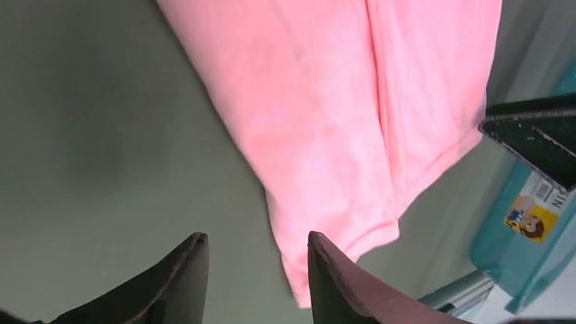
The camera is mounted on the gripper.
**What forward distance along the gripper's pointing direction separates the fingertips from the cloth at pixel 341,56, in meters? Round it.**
0.10 meters or so.

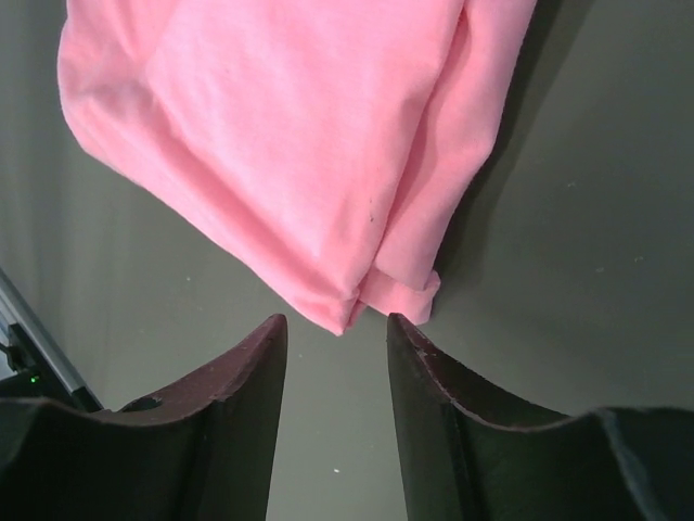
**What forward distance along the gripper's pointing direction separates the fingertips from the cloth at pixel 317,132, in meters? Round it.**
0.06 meters or so.

